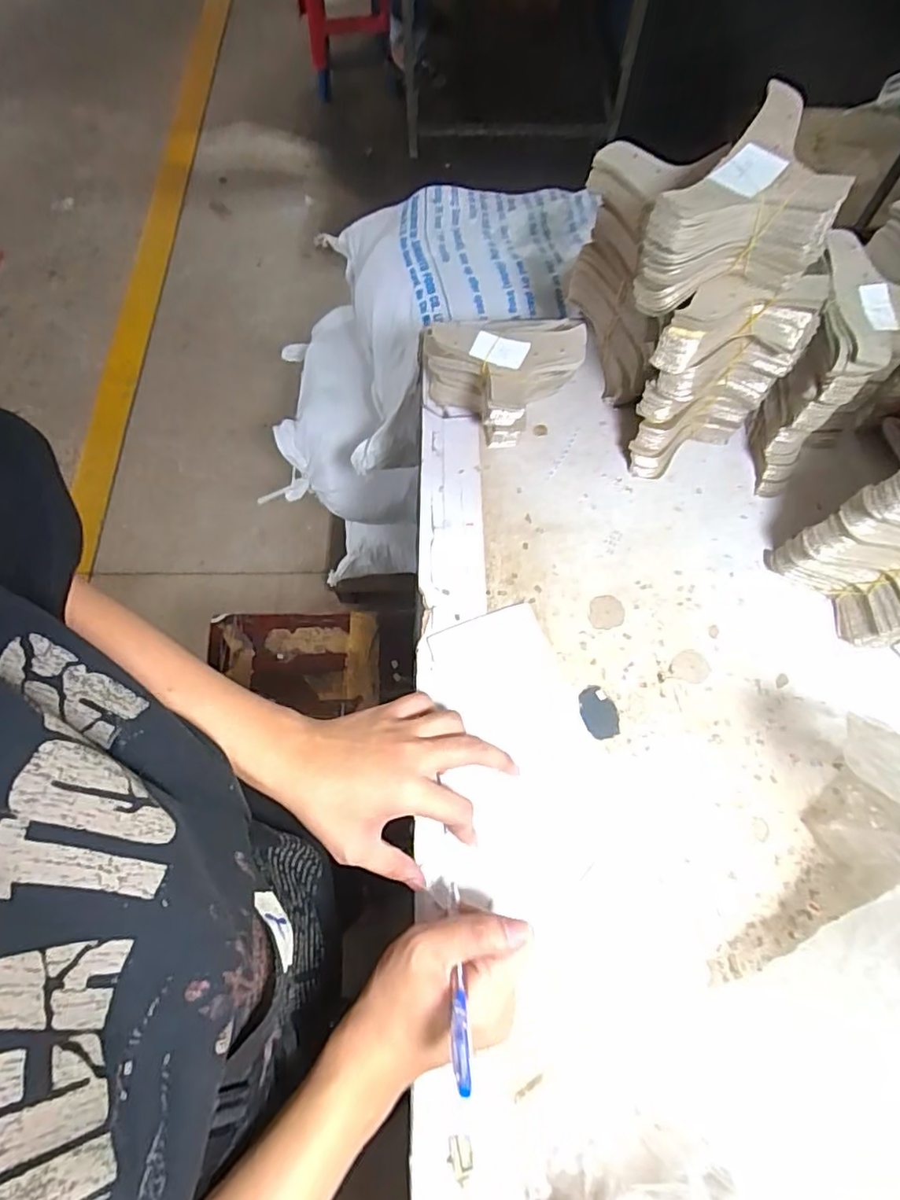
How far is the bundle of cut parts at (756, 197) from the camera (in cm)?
40.6
